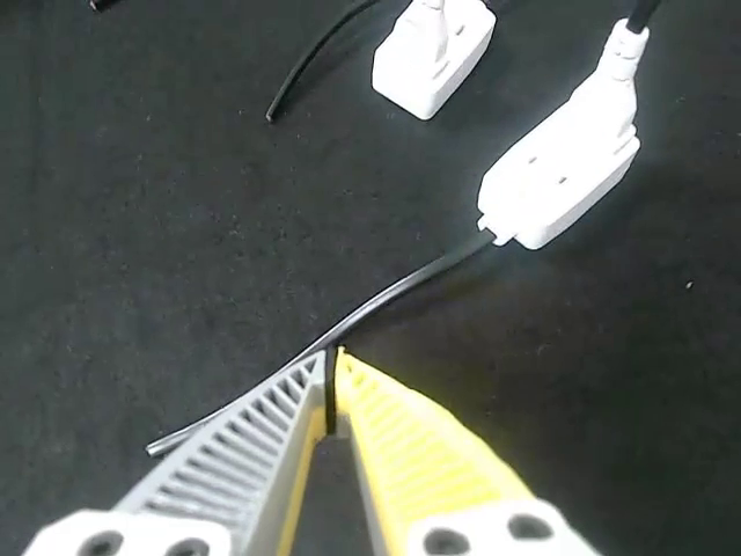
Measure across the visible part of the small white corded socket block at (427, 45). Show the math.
Actual span ≈ 3.5 cm
Edge pixels: (396, 23), (468, 73)
Span in the image = sqrt((468 - 396)^2 + (73 - 23)^2) = 88 px
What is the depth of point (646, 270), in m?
0.173
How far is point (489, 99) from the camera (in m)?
0.210
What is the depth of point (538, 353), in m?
0.166
